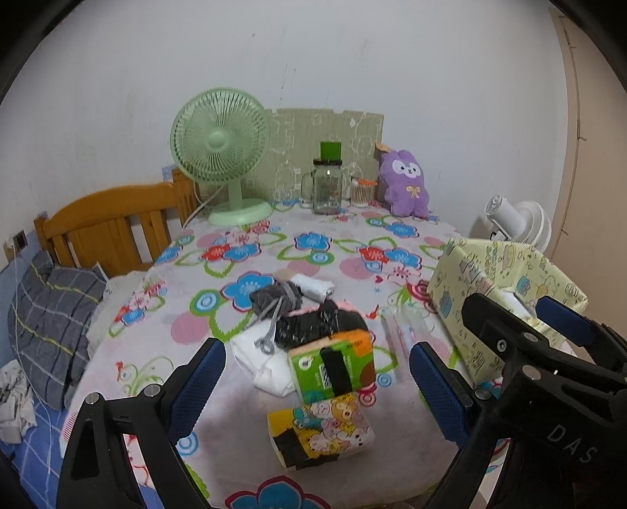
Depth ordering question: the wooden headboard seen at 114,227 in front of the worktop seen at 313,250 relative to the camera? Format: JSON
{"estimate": false}
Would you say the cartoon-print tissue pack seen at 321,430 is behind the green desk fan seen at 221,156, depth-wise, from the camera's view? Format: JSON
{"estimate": false}
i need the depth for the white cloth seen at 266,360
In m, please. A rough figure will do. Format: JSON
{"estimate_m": 0.21}
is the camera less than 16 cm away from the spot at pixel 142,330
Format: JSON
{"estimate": false}
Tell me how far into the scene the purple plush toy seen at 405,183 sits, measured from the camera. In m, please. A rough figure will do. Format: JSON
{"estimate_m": 0.59}
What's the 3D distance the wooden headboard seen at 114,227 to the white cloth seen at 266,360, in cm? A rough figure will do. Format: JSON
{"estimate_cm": 83}
